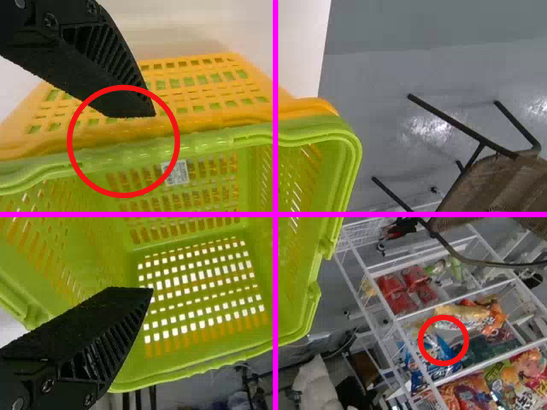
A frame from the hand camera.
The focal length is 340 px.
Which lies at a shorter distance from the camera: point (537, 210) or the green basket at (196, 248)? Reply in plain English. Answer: It looks like the green basket at (196, 248) is nearer.
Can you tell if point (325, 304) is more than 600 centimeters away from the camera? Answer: No
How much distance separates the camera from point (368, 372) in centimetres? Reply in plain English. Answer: It's roughly 354.6 centimeters from the lens.
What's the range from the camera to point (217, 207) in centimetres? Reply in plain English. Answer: Maybe 53.1 centimeters.
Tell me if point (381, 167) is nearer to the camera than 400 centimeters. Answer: Yes
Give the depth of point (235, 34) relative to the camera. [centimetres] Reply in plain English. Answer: Depth: 36.5 centimeters.
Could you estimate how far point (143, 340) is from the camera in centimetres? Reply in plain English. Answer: That's 45.2 centimeters.
